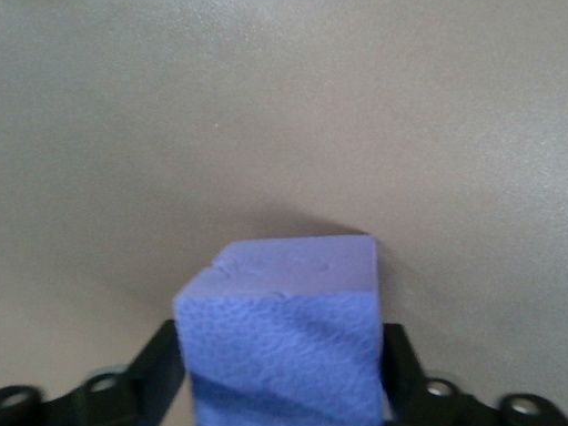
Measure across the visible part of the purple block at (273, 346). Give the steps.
Real size ~ 5.4 cm
Endpoints: (182, 351), (380, 341)
Apparent size = sqrt((380 - 182)**2 + (351 - 341)**2) = 198 px
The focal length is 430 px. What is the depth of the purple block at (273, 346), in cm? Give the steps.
Distance from the camera = focal length * real size / apparent size = 430 * 5.4 / 198 = 11.7 cm
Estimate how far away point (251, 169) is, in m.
0.173
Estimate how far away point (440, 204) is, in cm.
16.7
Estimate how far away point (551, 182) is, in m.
0.161
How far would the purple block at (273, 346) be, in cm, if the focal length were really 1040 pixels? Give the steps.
Distance from the camera = focal length * real size / apparent size = 1040 * 5.4 / 198 = 28.4 cm
